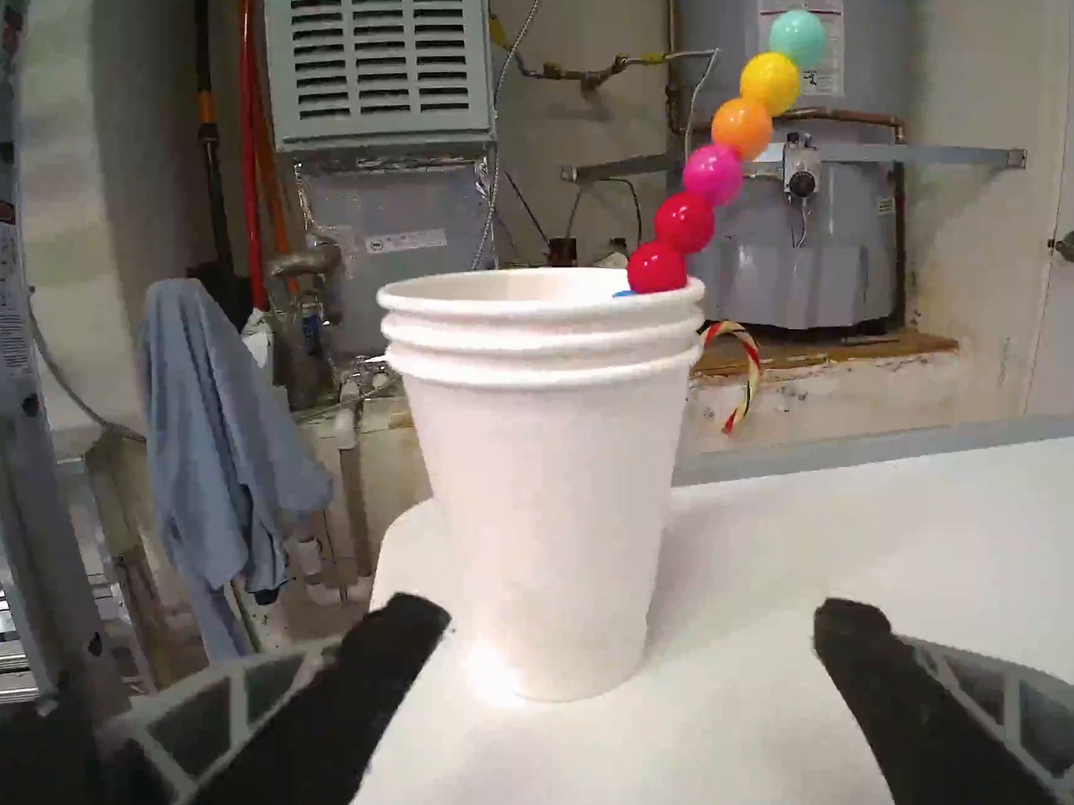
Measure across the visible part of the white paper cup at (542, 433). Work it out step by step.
Real size ≈ 14.2 cm
Endpoints: (540, 269), (546, 700)
Apparent size = √((546 - 540)² + (700 - 269)²) = 431 px
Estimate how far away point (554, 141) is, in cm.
168.6
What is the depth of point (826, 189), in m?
1.326
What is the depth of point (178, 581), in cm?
98.4
